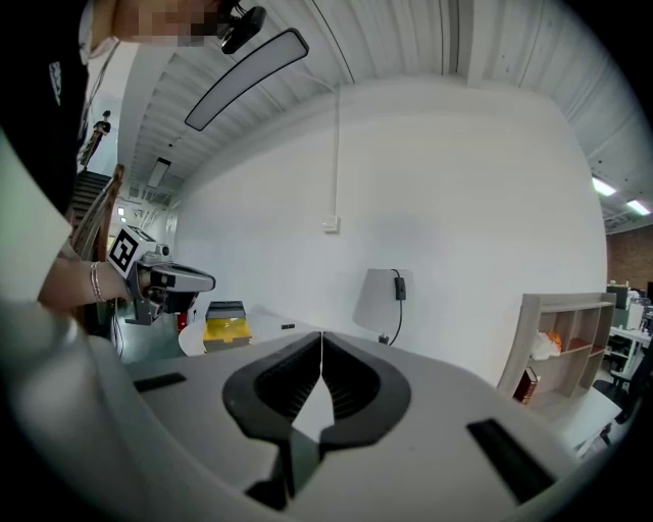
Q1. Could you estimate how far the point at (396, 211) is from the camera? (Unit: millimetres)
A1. 713 millimetres

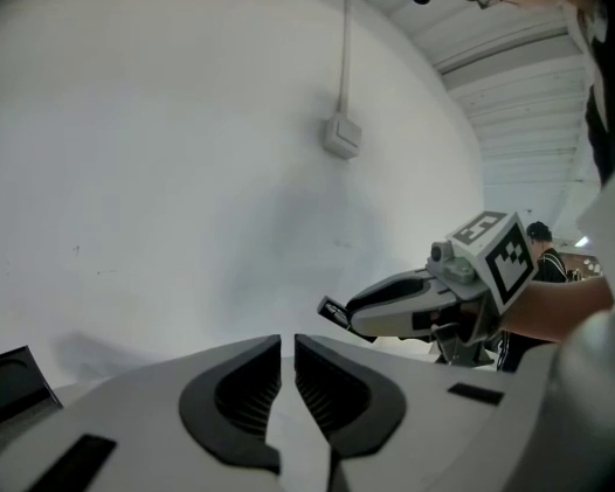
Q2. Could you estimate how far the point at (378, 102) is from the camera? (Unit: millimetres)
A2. 512 millimetres

